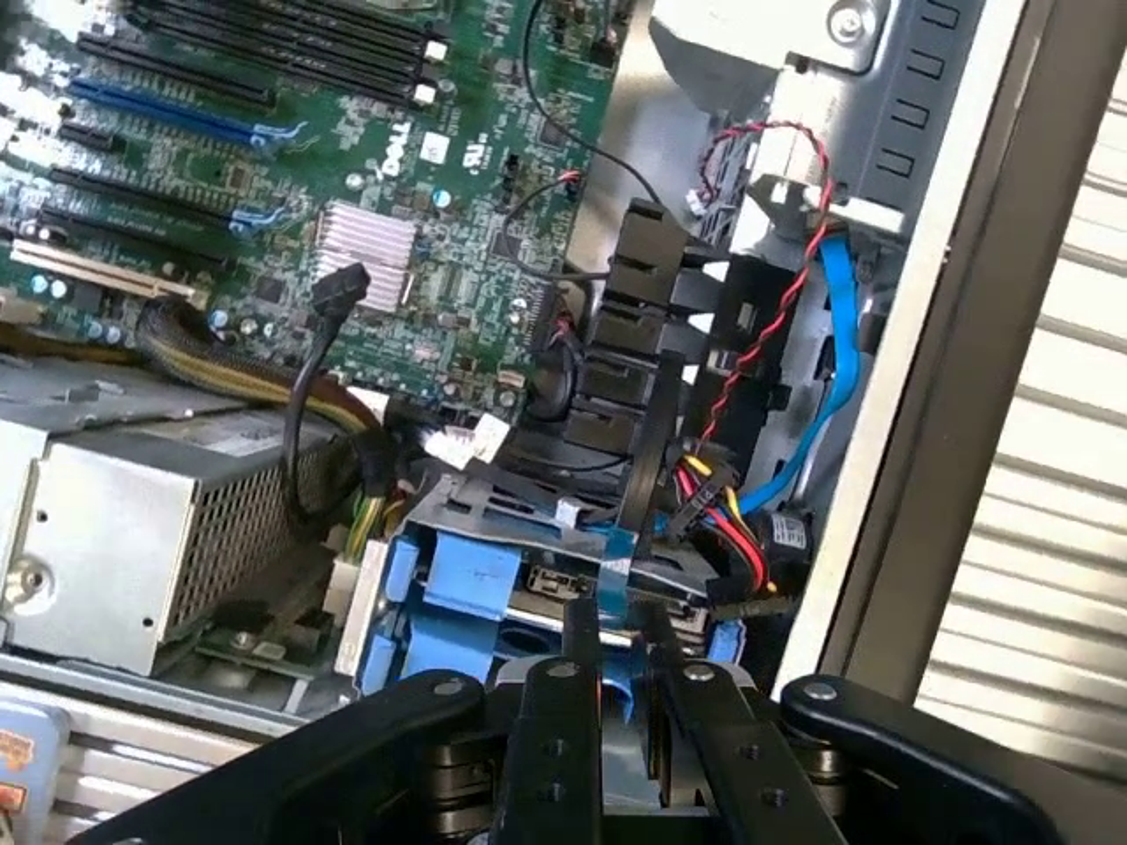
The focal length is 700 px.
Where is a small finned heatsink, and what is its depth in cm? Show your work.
Position in the image: (363, 236)
Opposite edges: (316, 244), (407, 270)
Span in the image = sqrt((407 - 316)**2 + (270 - 244)**2) = 95 px
True span ~ 4.6 cm
Depth = focal length * true span / span in the image = 700 * 4.6 / 95 = 33.9 cm
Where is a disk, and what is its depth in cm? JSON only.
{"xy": [481, 574], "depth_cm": 21.8}
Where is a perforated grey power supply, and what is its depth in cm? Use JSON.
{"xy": [125, 521], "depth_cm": 20.2}
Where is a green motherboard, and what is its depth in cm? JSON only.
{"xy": [300, 159], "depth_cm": 33.8}
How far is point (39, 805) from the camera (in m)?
0.373
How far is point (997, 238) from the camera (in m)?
0.200
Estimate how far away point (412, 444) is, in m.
0.300
